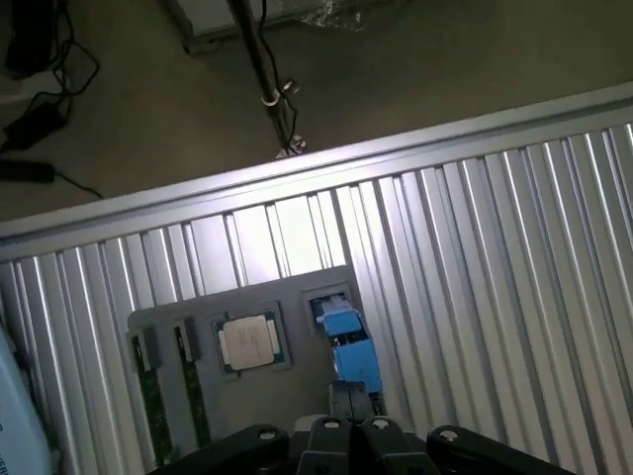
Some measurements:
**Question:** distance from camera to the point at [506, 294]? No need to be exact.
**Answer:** The point at [506, 294] sits about 35 centimetres away.

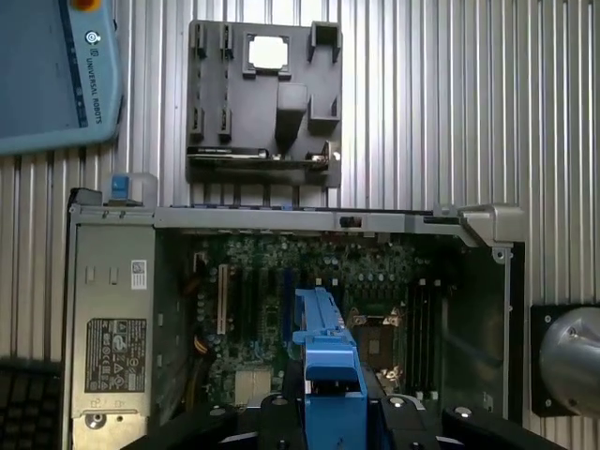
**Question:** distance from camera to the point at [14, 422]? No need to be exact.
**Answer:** The point at [14, 422] sits about 43 centimetres away.

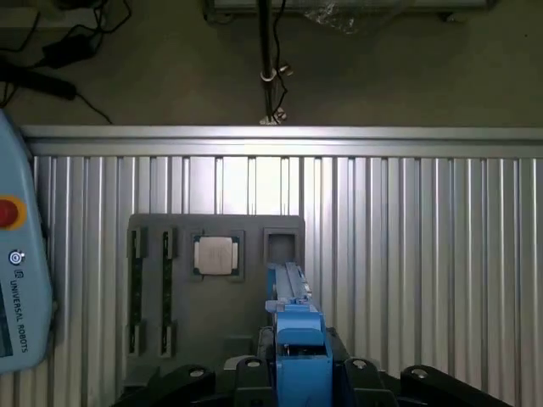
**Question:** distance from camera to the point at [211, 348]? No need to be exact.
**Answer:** The point at [211, 348] sits about 38 centimetres away.

